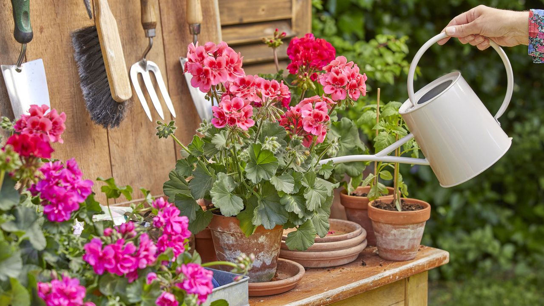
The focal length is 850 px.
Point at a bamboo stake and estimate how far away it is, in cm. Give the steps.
Location: (376, 135)
Edge pixels: (376, 187), (378, 88)
Size in the image = sqrt((378 - 376)^2 + (187 - 88)^2) = 99 px
Actual size ≈ 21.3 cm
Distance from the camera = focal length * actual size / size in the image = 850 * 21.3 / 99 = 182.9 cm
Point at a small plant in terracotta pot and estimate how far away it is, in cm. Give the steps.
Location: (264, 151)
Edge pixels: (229, 259), (296, 38)
Size in the image = sqrt((296 - 229)^2 + (259 - 38)^2) = 231 px
Actual size ≈ 41.3 cm
Distance from the camera = focal length * actual size / size in the image = 850 * 41.3 / 231 = 152.0 cm
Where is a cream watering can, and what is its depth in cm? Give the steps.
Location: (449, 126)
Edge pixels: (320, 162), (511, 94)
Size in the image = sqrt((511 - 320)^2 + (162 - 94)^2) = 203 px
Actual size ≈ 36.9 cm
Distance from the camera = focal length * actual size / size in the image = 850 * 36.9 / 203 = 154.5 cm
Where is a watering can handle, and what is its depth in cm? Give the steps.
Location: (445, 35)
Edge pixels: (411, 63), (512, 80)
Size in the image = sqrt((512 - 411)^2 + (80 - 63)^2) = 102 px
Actual size ≈ 19.0 cm
Distance from the camera = focal length * actual size / size in the image = 850 * 19.0 / 102 = 158.3 cm
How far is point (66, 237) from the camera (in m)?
1.266
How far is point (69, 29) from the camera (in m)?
1.753
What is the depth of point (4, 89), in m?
1.656
